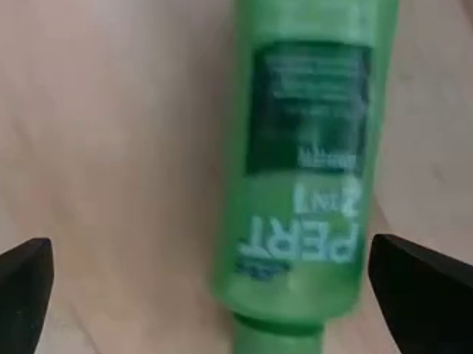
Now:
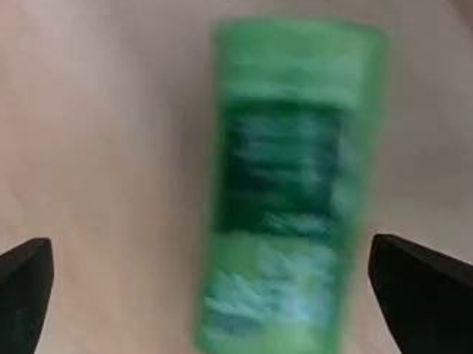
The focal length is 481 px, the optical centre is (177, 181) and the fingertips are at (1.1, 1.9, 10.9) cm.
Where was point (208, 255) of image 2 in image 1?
[233, 201]
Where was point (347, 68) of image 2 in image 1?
[368, 9]
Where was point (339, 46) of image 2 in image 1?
out of view
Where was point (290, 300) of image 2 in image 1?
[324, 241]
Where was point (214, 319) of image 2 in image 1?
[243, 265]
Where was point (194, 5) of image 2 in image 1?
out of view
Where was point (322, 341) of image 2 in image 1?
[350, 285]
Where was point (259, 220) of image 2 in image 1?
[292, 157]
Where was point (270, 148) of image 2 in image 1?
[302, 86]
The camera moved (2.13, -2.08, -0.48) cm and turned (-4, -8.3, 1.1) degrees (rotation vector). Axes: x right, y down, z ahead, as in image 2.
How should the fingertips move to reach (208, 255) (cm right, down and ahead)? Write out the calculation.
Same point in image 1: (233, 201)
Lens distortion: small
Without the rotation = (233, 201) rotated by (4, 8.3, -1.1) degrees = (305, 166)
Shift in x = 305 - 208 = 97 px
Pixels from centre = 305 - 177 = 128 px
Depth = (focal length · move right - pixels from centre · move ahead) / shift = (481 · 2.13 - 128 · (-0.48)) / 97 = (1024.53 - (-61.44)) / 97 = 1085.97 / 97 = 11.2 cm
Right of the camera = (x - centre x) · depth / focal length = (208 - 177) · 11.2 / 481 = 0.7 cm
Down from the camera = (y - centre y) · depth / focal length = (255 - 181) · 11.2 / 481 = 1.7 cm
From the fingertips = (right, down, depth) - fingertips = (0.7, 1.7, 11.2) - (1.1, 1.9, 10.9) = (-0.4, -0.2, 0.3) cm
Between the fingers? yes
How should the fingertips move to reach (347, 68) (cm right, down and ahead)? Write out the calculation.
Same point in image 1: (368, 9)
Lens distortion: small
Without the rotation = (368, 9) rotated by (4, 8.3, -1.1) degrees = (457, -49)
Shift in y = -49 - 68 = -117 px
Pixels from centre = -49 - 181 = -230 px
Depth = (focal length · move down - pixels from centre · move ahead) / shift = (481 · (-2.08) - (-230) · (-0.48)) / (-117) = (-1000.48 - 110.4) / (-117) = -1110.88 / (-117) = 9.5 cm
Right of the camera = (x - centre x) · depth / focal length = (347 - 177) · 9.5 / 481 = 3.4 cm
Down from the camera = (y - centre y) · depth / focal length = (68 - 181) · 9.5 / 481 = -2.2 cm
From the fingertips = (right, down, depth) - fingertips = (3.4, -2.2, 9.5) - (1.1, 1.9, 10.9) = (2.3, -4.1, -1.4) cm
Between the fingers? no
